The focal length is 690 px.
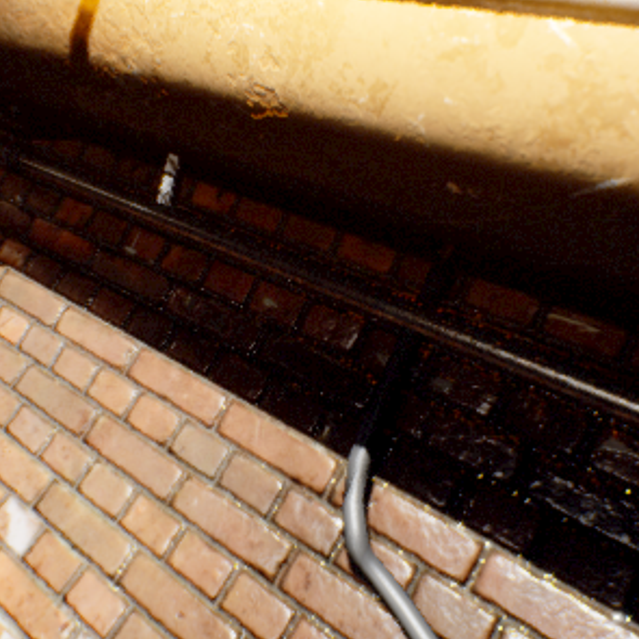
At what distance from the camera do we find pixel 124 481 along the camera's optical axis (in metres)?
1.56

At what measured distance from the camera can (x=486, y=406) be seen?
4.27ft

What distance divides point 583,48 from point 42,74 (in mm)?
957

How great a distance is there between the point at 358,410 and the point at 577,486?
1.40 ft

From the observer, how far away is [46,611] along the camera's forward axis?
1447mm

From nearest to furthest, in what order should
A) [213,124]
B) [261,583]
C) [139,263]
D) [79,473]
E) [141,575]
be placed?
[213,124] → [261,583] → [141,575] → [79,473] → [139,263]

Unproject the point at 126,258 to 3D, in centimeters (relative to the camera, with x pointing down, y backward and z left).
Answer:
(-16, -183, 52)

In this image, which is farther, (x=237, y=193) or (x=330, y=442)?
(x=237, y=193)

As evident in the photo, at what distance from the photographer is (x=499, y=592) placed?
47.0 inches

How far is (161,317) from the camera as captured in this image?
1712 millimetres

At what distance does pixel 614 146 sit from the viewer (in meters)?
0.66

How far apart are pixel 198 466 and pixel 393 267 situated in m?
0.60

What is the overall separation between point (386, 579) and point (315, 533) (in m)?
0.18

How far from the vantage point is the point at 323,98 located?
840 mm

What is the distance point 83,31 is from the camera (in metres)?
1.08

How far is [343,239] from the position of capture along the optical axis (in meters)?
1.53

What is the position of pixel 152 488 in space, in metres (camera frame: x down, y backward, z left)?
(0.37, -1.52, 0.37)

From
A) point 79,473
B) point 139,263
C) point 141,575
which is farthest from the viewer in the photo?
point 139,263

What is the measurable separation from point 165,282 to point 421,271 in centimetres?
68

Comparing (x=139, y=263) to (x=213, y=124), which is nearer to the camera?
(x=213, y=124)

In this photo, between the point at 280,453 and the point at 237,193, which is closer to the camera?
the point at 280,453

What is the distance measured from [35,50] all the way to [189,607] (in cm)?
108

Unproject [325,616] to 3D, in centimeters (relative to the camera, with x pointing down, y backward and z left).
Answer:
(54, -128, -1)
